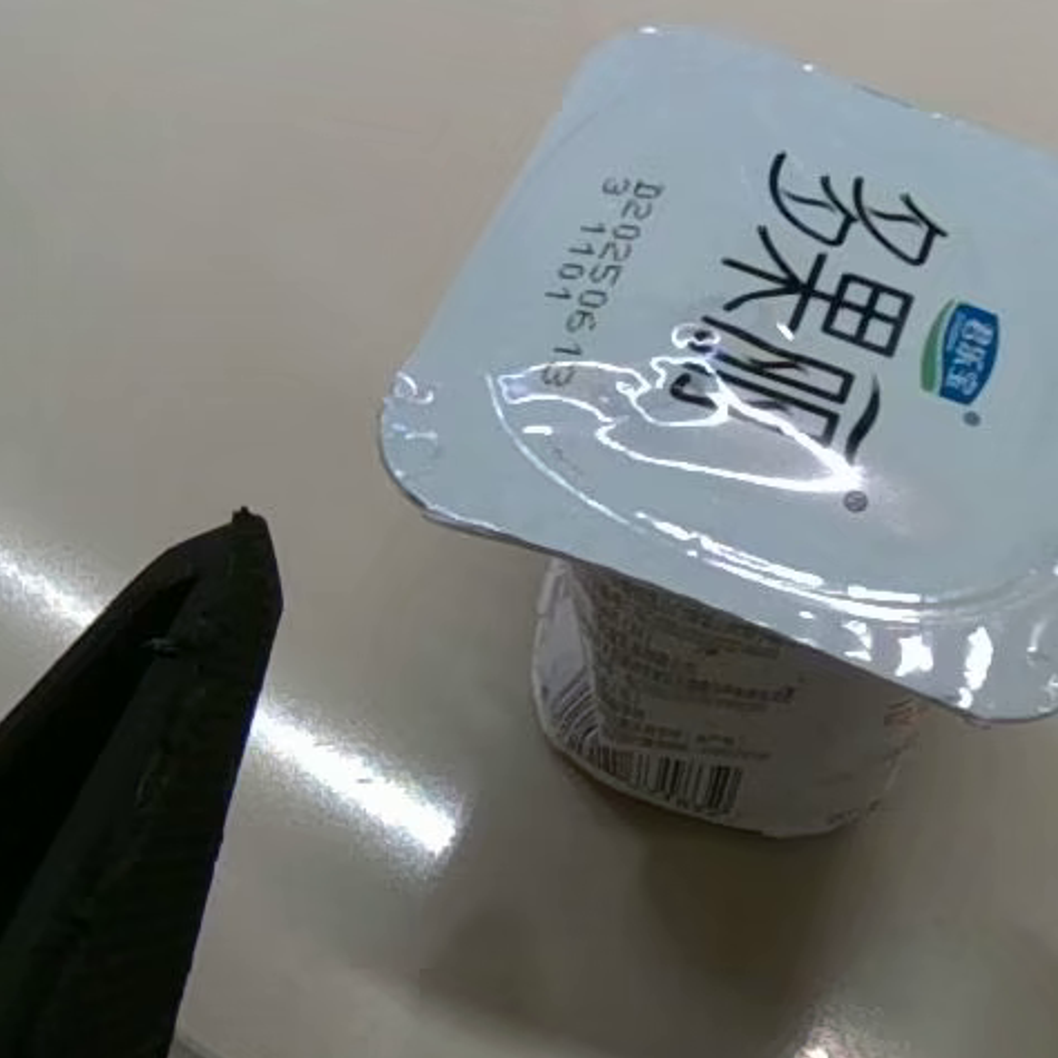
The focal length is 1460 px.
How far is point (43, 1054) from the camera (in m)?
0.072
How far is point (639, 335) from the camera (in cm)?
12.1
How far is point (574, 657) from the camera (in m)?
0.154
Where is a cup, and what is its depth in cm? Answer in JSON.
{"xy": [793, 362], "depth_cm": 12.0}
